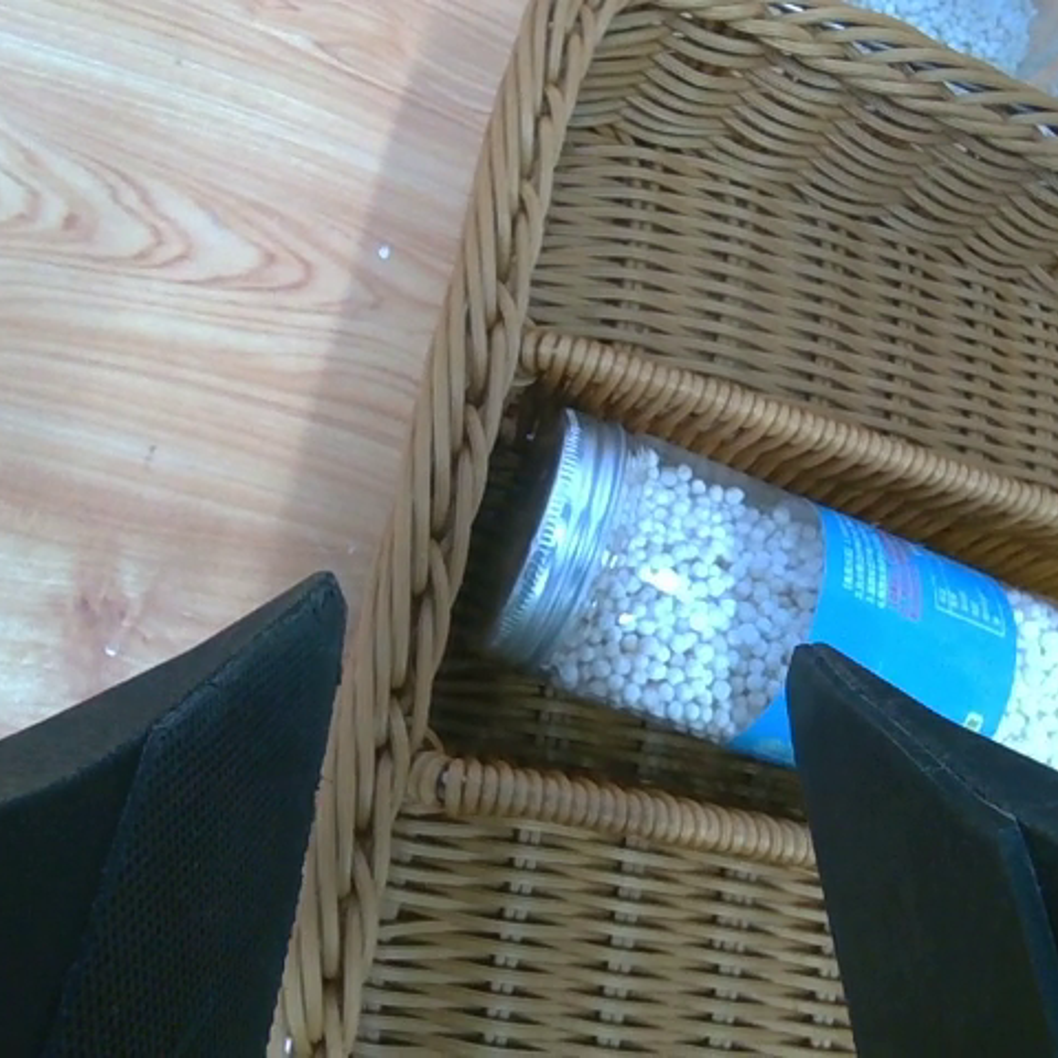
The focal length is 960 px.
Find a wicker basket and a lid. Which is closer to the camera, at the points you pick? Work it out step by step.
Wicker basket: pixel (829, 258), depth ≈ 27.4 cm
Lid: pixel (556, 552), depth ≈ 18.2 cm
Compare the depths: 18.2 < 27.4
Closer: lid
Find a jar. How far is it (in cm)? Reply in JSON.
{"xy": [679, 571], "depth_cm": 18.8}
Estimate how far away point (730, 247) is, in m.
0.264
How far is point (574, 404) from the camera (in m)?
0.203
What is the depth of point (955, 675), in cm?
20.2
